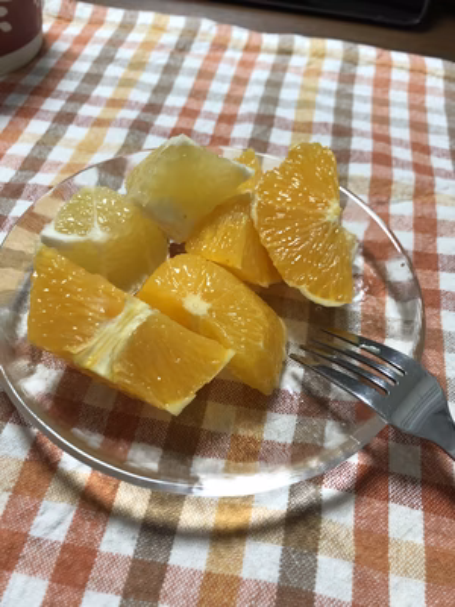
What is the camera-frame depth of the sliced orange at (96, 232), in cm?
19.0
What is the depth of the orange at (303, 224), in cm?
20.0
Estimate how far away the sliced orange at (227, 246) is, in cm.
20.0
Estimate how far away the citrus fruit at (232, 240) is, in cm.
20.0
